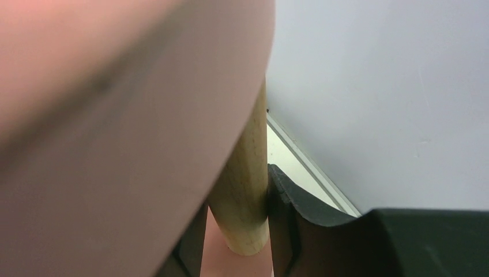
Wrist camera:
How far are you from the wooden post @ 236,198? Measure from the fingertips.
0.04 m away.
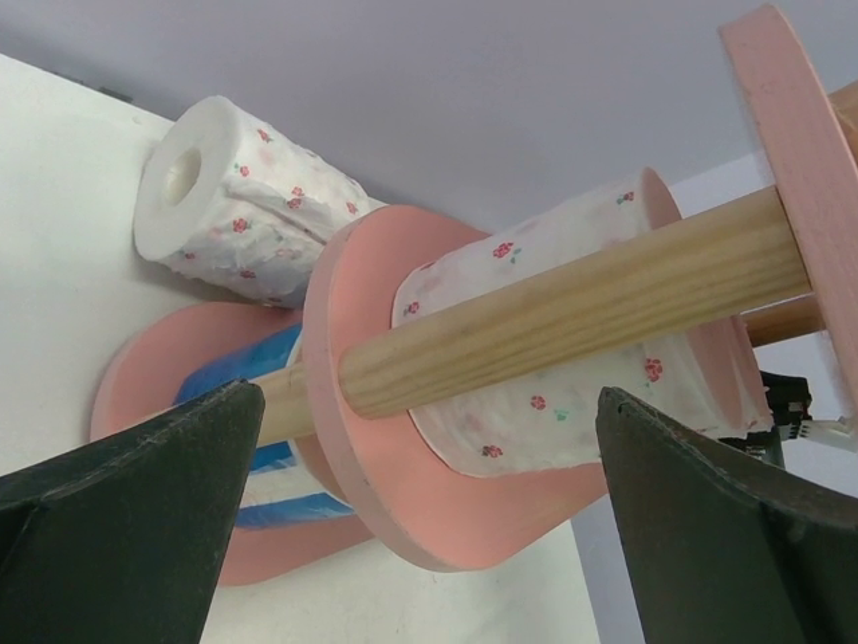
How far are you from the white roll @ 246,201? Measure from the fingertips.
0.24 m away.
